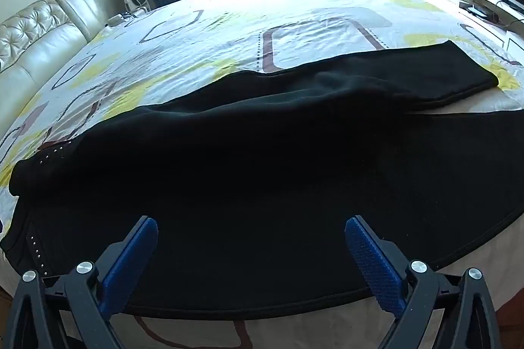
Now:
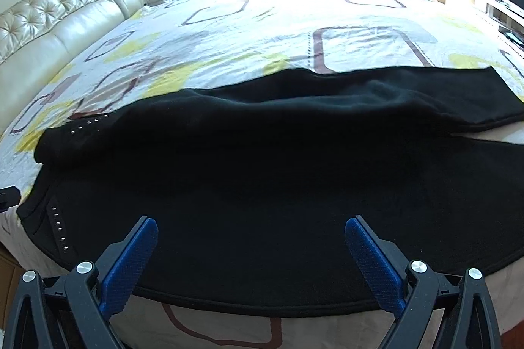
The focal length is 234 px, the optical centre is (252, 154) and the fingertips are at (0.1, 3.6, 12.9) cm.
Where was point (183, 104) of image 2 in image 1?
[135, 122]
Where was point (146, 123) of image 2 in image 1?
[105, 145]
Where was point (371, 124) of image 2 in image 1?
[317, 115]
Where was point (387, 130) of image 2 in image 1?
[335, 119]
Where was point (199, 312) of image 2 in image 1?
[172, 322]
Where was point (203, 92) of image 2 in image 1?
[155, 108]
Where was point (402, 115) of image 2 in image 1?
[350, 102]
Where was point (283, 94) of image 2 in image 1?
[229, 99]
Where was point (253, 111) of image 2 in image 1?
[199, 120]
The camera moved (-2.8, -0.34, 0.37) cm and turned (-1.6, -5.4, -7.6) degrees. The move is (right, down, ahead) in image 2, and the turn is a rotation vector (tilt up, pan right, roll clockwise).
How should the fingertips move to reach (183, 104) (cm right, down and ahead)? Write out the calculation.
In image 1: (135, 122)
Lens distortion: too large to triangulate
Depth: about 24.1 cm
Right of the camera: about -7.5 cm
Down from the camera: about -5.4 cm
From the fingertips = (right, down, depth) - fingertips = (-7.5, -5.4, 24.1) - (0.1, 3.6, 12.9) = (-7.6, -9.0, 11.2) cm
Between the fingers? no
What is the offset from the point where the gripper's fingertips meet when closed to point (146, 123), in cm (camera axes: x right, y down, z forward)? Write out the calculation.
In image 1: (105, 145)
Lens distortion: too large to triangulate
Depth: about 24.4 cm
Right of the camera: about -12.1 cm
Down from the camera: about -3.5 cm
From the fingertips = (right, down, depth) - fingertips = (-12.1, -3.5, 24.4) - (0.1, 3.6, 12.9) = (-12.2, -7.1, 11.5) cm
Between the fingers? no
